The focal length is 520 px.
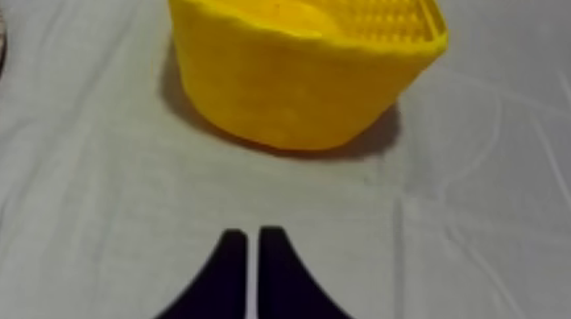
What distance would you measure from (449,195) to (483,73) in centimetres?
18.4

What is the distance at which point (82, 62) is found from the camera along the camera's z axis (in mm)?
356

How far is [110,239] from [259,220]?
9.0cm

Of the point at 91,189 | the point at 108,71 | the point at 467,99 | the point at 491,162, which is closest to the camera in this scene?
the point at 91,189

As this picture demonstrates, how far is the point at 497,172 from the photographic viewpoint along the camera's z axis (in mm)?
398

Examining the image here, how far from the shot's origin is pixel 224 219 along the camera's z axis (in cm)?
30.4

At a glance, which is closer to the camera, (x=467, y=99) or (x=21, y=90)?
(x=21, y=90)

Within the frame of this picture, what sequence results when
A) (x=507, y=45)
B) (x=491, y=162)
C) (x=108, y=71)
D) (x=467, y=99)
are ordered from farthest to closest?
(x=507, y=45), (x=467, y=99), (x=491, y=162), (x=108, y=71)

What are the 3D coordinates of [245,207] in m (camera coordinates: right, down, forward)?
(-0.024, 0.030, 0.314)

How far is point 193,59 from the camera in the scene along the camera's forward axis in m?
0.303

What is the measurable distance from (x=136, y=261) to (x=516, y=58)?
463mm

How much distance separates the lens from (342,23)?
451 mm

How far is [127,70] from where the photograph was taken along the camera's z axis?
1.188ft

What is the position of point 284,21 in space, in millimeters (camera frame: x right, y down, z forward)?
(-1, -123, 447)

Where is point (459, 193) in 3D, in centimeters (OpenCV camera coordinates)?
(13.1, 2.6, 37.1)

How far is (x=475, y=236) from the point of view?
34.7cm

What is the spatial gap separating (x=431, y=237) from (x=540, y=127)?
0.691 ft

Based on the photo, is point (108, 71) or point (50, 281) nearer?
point (50, 281)

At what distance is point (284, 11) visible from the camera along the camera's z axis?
18.00 inches

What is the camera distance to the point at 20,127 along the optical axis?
306 mm

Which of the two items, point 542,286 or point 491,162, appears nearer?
point 542,286

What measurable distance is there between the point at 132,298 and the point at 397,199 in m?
0.189

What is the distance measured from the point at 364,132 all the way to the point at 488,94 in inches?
6.48
